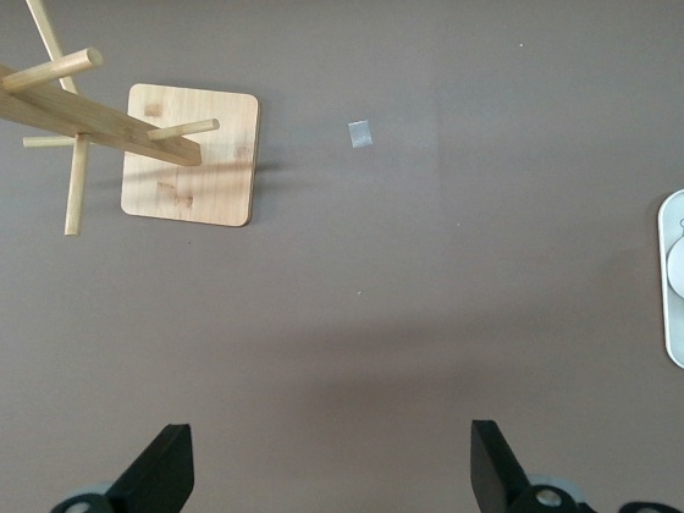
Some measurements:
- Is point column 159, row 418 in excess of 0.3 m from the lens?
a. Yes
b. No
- a
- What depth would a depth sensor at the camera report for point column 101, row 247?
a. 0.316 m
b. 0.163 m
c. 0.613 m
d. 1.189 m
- c
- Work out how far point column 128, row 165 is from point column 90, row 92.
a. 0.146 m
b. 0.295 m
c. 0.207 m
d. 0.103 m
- d
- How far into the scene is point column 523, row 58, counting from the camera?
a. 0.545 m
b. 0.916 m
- a
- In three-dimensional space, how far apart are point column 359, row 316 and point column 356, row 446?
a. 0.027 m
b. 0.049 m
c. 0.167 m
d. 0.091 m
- c
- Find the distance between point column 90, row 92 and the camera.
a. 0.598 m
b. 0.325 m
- a
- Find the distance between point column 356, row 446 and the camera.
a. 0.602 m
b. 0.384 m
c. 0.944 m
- a
